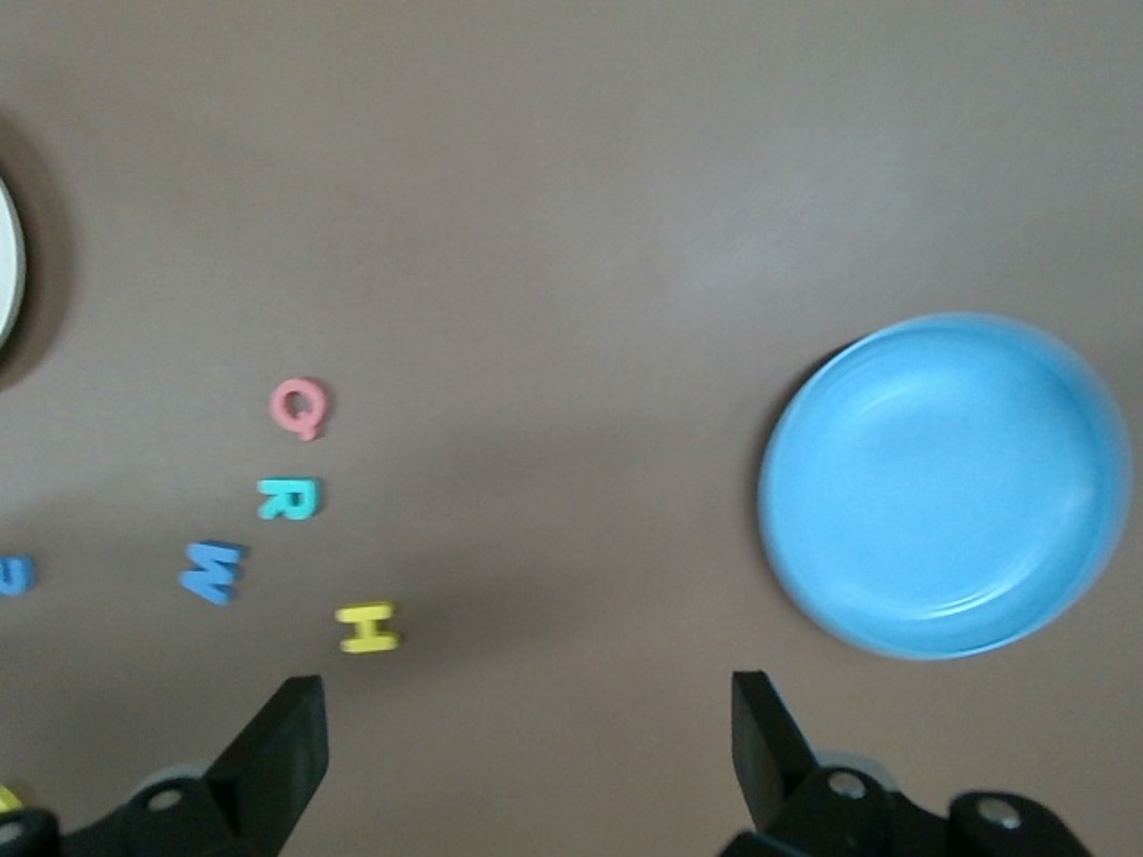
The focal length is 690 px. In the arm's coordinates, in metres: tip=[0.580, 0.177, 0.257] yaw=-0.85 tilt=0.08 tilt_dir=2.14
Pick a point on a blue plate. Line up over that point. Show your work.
Blue plate: at (943, 486)
Spot straight below the gripper: (587, 485)
Error right in the picture ≈ 0.208 m
Error up in the picture ≈ -0.001 m
Picture right, in the arm's axes = (cos(yaw), sin(yaw)) = (cos(-0.85), sin(-0.85)) = (0.660, -0.751)
Picture up, in the arm's axes = (-sin(yaw), cos(yaw)) = (0.751, 0.660)
Move = error right × picture right + error up × picture up = 0.208 × (0.660, -0.751) + (-0.001) × (0.751, 0.660) = (0.137, -0.157) m
New position = tip + move = (0.580, 0.177) + (0.137, -0.157) = (0.717, 0.020) m
Distance to move = √(0.137² + (-0.157)²) = 0.208 m
Already lined up (within 0.02 m)? 0.208 ≥ 0.02, so no
